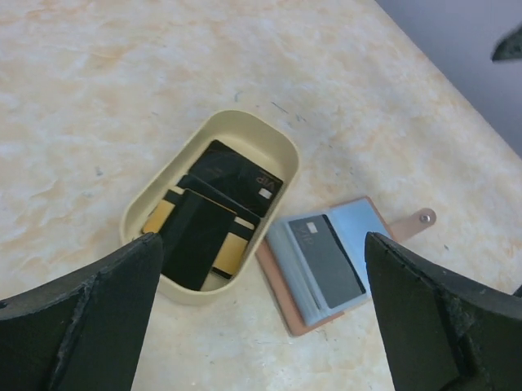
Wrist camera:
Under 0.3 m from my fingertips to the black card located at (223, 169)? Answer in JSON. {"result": true}
